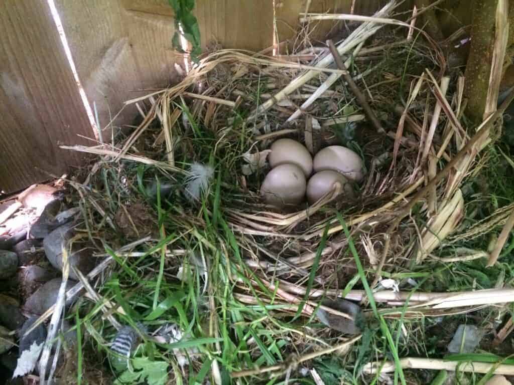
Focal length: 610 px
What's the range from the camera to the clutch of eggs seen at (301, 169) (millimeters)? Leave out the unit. 628
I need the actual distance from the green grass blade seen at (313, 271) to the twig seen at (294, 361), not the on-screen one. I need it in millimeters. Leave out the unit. 81
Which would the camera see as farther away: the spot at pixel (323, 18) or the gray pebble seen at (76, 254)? spot at pixel (323, 18)
